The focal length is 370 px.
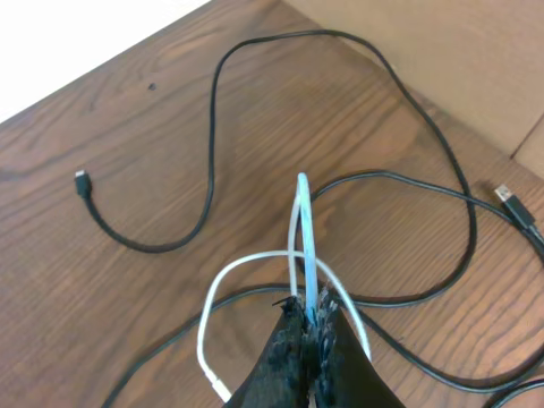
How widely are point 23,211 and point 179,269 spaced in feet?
0.588

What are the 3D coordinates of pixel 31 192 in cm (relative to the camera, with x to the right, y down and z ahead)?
(-24.2, -1.2, 39.2)

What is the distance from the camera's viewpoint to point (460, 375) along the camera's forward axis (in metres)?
0.255

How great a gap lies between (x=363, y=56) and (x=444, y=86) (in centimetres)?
10.9

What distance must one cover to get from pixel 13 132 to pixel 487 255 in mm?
504

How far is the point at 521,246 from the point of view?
289 mm

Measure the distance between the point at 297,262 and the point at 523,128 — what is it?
0.743 feet

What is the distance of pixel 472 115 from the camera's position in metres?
0.336

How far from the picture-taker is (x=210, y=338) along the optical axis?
297 millimetres

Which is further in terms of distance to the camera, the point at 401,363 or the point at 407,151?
the point at 407,151

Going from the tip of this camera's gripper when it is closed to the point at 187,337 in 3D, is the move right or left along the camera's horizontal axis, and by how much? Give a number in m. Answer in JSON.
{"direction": "left", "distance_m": 0.075}

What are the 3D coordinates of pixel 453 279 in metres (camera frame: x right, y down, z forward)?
(0.148, 0.061, 0.285)

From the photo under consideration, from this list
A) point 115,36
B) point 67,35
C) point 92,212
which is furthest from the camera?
point 115,36

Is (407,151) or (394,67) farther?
(394,67)

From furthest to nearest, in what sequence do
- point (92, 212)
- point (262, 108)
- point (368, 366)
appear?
point (262, 108) > point (92, 212) > point (368, 366)

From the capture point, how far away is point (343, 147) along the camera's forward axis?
1.180 ft

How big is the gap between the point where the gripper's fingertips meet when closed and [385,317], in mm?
211

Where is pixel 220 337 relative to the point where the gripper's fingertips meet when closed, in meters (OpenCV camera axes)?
(-0.048, 0.071, 0.202)

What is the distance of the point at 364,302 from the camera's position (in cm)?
29.0

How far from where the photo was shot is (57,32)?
416 millimetres

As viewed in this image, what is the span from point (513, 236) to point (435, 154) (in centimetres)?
10.1

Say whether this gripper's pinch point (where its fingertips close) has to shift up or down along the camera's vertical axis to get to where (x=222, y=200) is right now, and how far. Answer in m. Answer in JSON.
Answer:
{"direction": "up", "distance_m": 0.038}

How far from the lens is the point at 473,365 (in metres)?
0.256

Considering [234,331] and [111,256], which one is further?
[111,256]

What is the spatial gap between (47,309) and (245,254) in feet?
0.574

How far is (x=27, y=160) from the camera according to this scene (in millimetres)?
413

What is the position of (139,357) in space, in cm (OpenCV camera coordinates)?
(-10.3, 12.1, 29.9)
